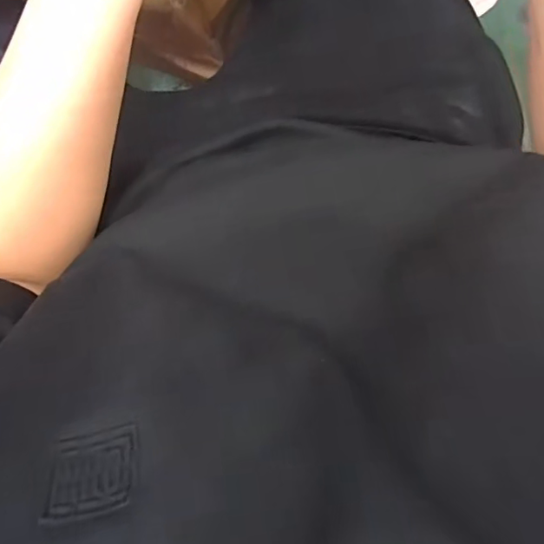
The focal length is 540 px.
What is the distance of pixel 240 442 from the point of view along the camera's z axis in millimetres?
217

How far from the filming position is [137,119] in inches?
17.02

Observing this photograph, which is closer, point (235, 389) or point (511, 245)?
point (235, 389)

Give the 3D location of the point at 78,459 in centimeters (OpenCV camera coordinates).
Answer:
(-7.5, 6.9, 21.5)

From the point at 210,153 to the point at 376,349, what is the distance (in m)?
0.191

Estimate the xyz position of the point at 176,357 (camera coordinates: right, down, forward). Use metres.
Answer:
(-0.044, 0.035, 0.249)

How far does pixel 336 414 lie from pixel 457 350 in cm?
5.5

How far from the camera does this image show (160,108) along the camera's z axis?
0.449 meters

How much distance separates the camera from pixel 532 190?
279 mm

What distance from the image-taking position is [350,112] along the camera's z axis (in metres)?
0.421

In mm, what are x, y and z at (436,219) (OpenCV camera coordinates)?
(82, -30, 291)

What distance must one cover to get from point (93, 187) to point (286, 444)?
213 millimetres

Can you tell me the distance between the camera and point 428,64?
44.7 cm

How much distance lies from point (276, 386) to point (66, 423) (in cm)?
8.6

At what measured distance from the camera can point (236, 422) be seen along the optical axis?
224mm

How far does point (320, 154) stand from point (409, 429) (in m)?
0.181

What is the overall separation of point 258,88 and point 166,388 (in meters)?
0.310

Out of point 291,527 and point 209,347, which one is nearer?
point 291,527

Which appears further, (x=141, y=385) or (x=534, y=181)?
(x=534, y=181)

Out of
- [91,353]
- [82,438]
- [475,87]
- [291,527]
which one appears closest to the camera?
[291,527]

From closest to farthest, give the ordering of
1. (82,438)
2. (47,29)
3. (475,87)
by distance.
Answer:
(82,438), (47,29), (475,87)

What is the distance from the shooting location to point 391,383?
0.772ft

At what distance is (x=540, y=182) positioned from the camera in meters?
0.281
